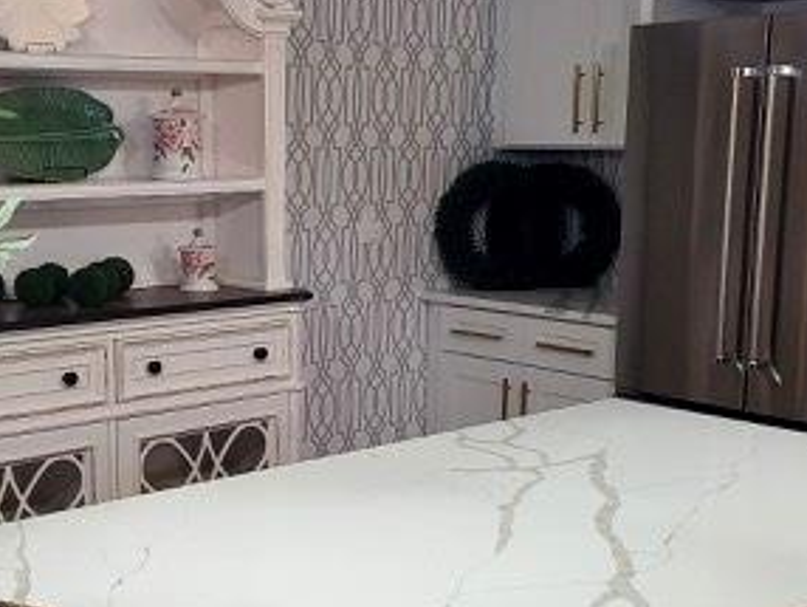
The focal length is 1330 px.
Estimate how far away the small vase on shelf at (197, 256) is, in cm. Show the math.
Edges: (195, 226), (199, 293)
Actual size ~ 18.9 cm
Size in the image = sqrt((199 - 195)**2 + (293 - 226)**2) = 67 px
Distance from the camera = focal length * actual size / size in the image = 1330 * 18.9 / 67 = 375.2 cm
